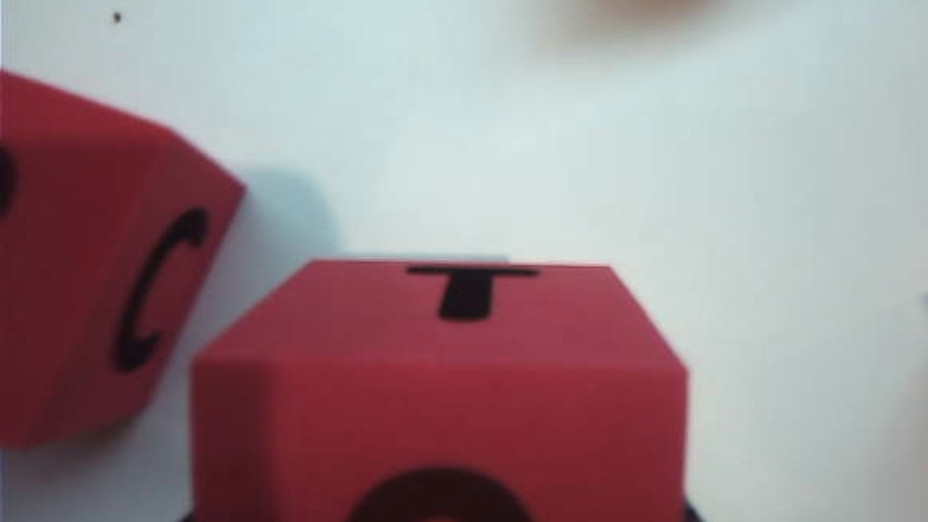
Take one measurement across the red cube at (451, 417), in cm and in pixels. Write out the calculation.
Actual span ≈ 5.0 cm
Edges: (192, 417), (684, 417)
Span in pixels = 684 - 192 = 492 px
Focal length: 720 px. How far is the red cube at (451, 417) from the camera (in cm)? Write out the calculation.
Depth = focal length * actual span / span in pixels = 720 * 5.0 / 492 = 7.3 cm
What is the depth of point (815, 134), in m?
0.186
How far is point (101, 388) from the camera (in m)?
0.123
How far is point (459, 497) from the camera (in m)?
0.075
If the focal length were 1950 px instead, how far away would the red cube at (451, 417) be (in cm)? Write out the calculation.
Depth = focal length * actual span / span in pixels = 1950 * 5.0 / 492 = 19.8 cm
